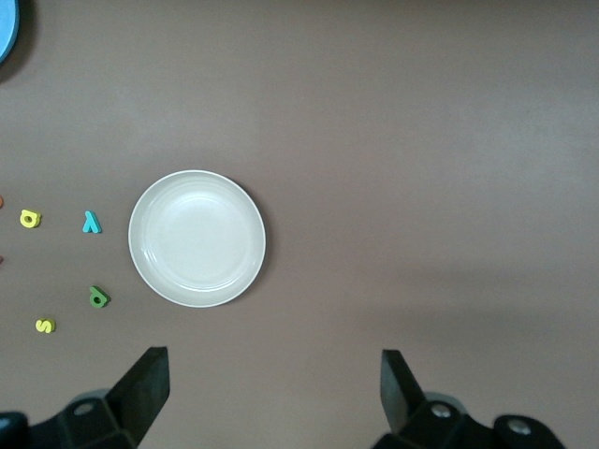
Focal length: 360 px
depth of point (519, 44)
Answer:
0.488 m
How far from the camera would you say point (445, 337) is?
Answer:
0.538 m
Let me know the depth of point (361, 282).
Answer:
0.535 m
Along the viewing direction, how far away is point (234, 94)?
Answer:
0.512 m
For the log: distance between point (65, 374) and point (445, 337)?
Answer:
0.598 m
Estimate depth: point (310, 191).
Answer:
0.523 m
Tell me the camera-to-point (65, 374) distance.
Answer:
0.575 m
